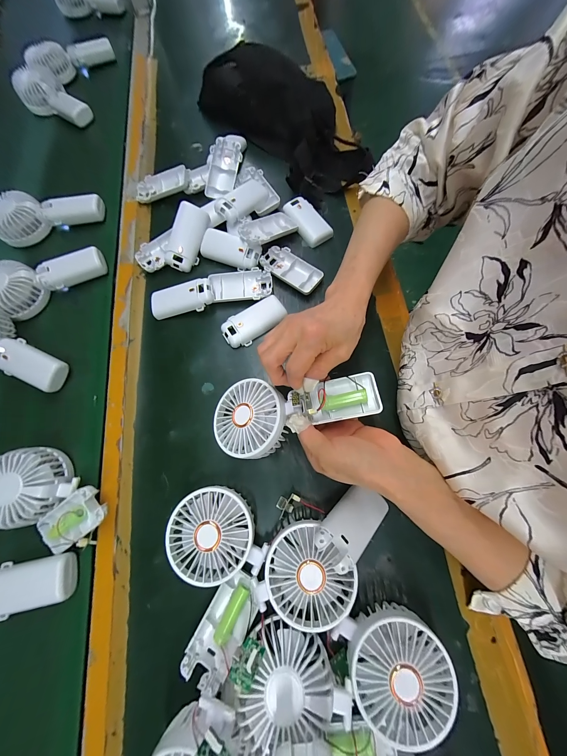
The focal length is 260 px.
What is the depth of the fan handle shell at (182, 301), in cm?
37.3
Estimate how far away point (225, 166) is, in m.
0.416
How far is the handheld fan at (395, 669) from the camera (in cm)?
23.6
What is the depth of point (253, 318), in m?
0.359
